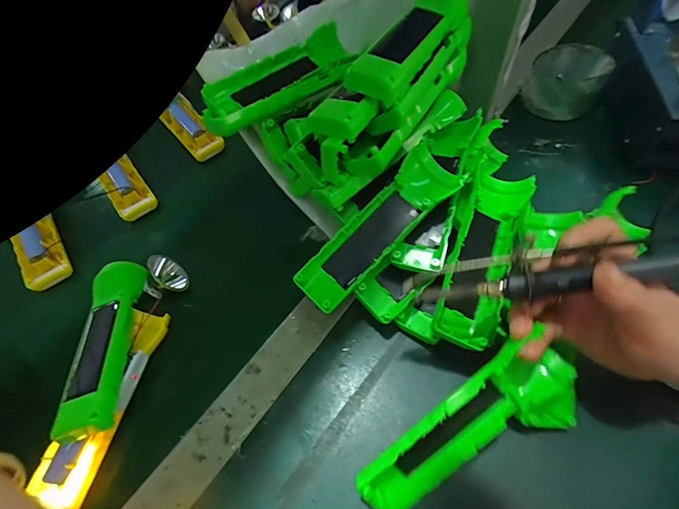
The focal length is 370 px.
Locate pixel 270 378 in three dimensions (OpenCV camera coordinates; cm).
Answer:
(-6.0, 10.6, 32.3)

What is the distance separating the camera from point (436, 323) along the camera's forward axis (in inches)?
10.84

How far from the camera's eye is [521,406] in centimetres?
26.2

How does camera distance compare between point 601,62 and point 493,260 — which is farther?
point 601,62

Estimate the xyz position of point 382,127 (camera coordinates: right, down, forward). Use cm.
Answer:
(3.5, -10.4, 30.6)

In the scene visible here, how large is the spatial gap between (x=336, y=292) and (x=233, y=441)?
14.3cm

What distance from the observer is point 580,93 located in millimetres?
414

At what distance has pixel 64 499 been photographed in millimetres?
274

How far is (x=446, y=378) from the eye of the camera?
12.18 inches

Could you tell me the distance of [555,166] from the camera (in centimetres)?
41.5

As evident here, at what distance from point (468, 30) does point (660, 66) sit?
19.3cm

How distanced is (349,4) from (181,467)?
44.3 centimetres

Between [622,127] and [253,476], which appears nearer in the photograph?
[253,476]

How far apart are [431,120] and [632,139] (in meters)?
0.238

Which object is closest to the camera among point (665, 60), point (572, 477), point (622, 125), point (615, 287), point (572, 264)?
point (615, 287)

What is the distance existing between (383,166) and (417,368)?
0.170 meters

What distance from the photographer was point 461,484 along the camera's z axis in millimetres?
278

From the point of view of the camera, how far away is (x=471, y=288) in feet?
0.788

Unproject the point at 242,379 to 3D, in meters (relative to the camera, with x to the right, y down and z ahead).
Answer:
(-0.084, 0.108, 0.323)

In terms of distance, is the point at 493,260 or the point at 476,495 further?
the point at 476,495

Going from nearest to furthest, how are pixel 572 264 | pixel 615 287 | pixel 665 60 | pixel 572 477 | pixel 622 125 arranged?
pixel 615 287 < pixel 572 264 < pixel 572 477 < pixel 665 60 < pixel 622 125

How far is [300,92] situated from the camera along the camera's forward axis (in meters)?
0.342

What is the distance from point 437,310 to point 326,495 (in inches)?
6.34
